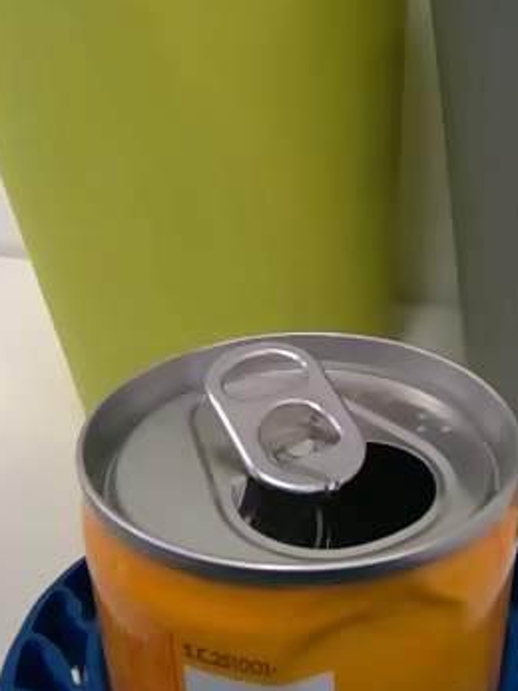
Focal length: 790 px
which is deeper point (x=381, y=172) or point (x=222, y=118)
point (x=381, y=172)
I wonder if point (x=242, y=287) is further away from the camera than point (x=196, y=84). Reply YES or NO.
YES
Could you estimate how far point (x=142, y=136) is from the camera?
26.7 cm
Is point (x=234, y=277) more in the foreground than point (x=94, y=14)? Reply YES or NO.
NO
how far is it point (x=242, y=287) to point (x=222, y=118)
6.7 cm
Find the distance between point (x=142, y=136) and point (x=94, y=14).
4.2 cm
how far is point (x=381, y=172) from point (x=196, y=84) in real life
9.7 cm
